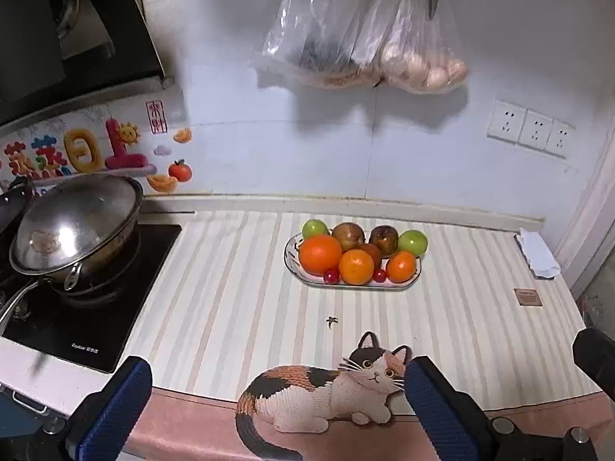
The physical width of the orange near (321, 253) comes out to 82 millimetres.
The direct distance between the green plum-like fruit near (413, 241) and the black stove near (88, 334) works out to 655 millimetres.
